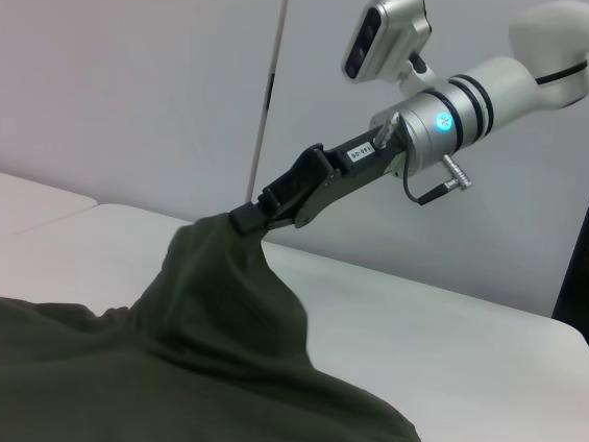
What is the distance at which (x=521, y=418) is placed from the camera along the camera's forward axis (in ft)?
1.603

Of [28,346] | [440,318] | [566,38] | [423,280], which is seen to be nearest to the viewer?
[28,346]

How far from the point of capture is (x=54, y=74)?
2.686 ft

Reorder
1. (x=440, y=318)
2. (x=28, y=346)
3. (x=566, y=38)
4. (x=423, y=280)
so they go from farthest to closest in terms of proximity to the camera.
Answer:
(x=423, y=280) → (x=440, y=318) → (x=566, y=38) → (x=28, y=346)

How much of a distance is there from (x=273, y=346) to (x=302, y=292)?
0.190 metres

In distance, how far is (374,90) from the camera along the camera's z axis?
2.451 ft

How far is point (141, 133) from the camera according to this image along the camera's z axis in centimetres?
81.3

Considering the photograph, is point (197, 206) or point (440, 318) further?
point (197, 206)

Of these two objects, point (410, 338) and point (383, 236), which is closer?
point (410, 338)

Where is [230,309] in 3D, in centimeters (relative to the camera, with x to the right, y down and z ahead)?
(-4.7, 6.5, 46.8)

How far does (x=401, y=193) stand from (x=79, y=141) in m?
0.419

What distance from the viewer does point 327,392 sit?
43.0 cm

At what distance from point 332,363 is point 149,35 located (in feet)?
1.582

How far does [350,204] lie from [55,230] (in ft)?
1.109

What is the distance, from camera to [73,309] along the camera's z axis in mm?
473

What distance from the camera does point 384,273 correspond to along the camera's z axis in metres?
0.769

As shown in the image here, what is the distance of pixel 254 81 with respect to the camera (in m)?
0.771

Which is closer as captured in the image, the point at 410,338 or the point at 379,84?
the point at 410,338

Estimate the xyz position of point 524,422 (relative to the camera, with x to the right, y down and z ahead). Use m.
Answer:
(0.175, 0.153, 0.484)

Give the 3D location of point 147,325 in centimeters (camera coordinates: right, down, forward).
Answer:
(-10.7, 7.7, 46.6)

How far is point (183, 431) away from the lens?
379 mm

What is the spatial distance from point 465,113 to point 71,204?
0.490m

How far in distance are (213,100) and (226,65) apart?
0.151 ft
